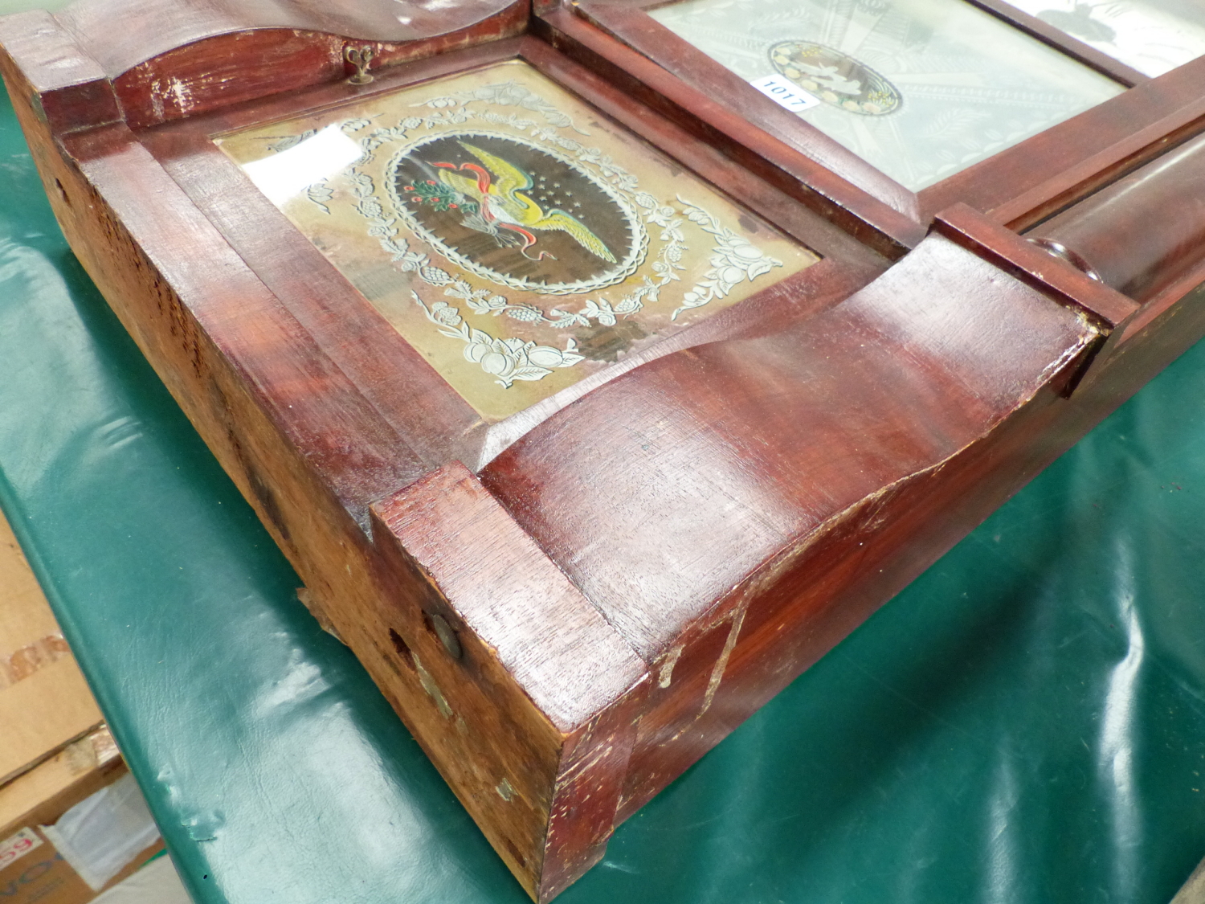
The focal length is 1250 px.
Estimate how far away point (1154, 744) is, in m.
0.588
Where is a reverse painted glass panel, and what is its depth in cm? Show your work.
Pixel: (508, 226)
Edge pixels: (214, 139), (807, 264)
Size in pixels = √((807 - 214)² + (264 - 139)²) = 606 px
Physical size ≈ 28.0 cm
Distance = focal length × physical size / size in pixels = 1250 × 28.0 / 606 = 57.8 cm
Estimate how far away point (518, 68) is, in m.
0.685
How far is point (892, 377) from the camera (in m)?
0.480
